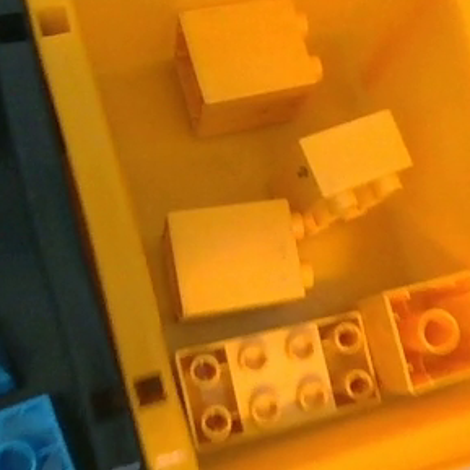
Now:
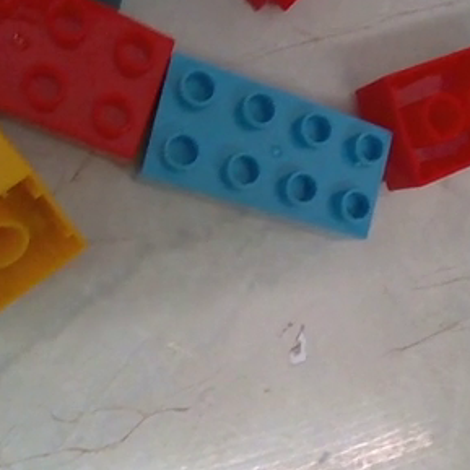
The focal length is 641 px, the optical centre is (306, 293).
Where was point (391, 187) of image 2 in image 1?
out of view
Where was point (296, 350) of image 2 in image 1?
out of view
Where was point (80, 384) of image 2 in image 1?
out of view
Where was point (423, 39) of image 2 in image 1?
out of view
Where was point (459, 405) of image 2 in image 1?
out of view
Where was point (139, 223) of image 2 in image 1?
out of view
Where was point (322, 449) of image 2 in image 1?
out of view
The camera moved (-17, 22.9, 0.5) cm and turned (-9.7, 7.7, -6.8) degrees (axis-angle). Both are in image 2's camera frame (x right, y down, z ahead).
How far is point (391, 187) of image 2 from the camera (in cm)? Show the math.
Same point in image 1: out of view, so can't triangulate
Depth ~ 19.2 cm
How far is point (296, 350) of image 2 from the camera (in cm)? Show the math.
Same point in image 1: out of view, so can't triangulate
Depth ~ 19.4 cm
